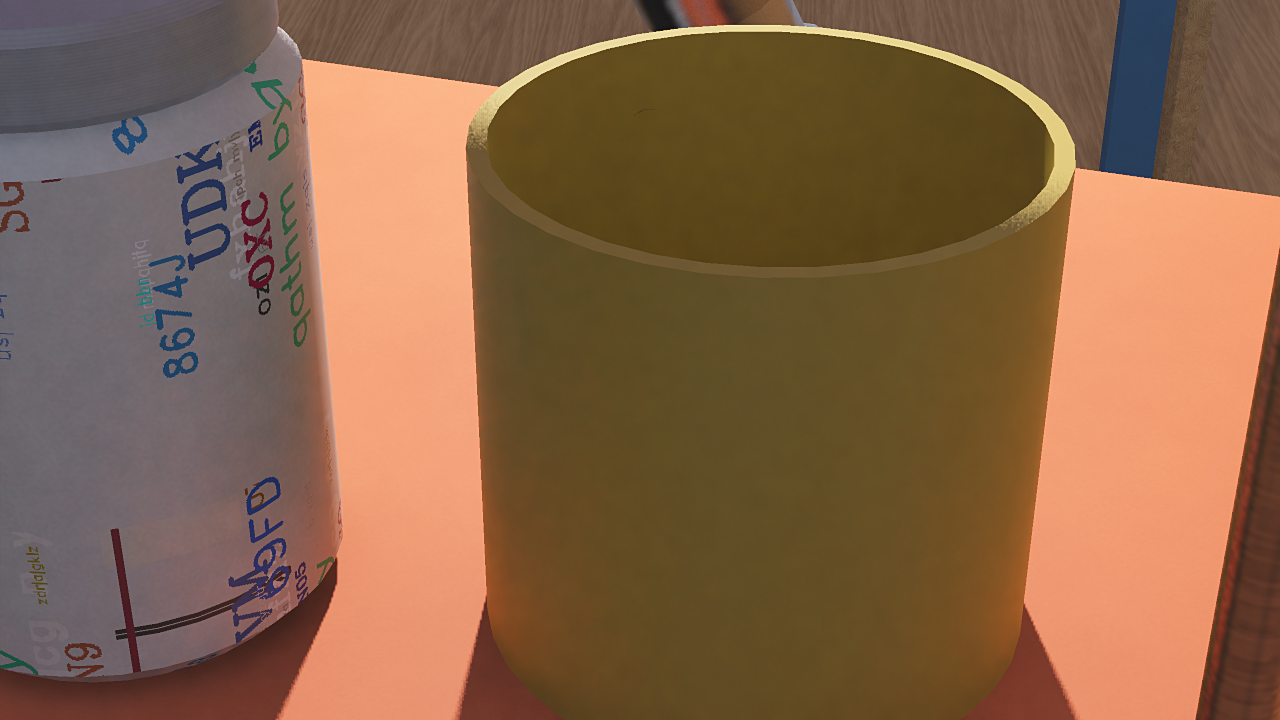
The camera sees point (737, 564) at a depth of 0.293 meters.
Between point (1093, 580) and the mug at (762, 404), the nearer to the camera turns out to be the mug at (762, 404).
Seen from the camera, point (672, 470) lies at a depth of 0.288 meters.
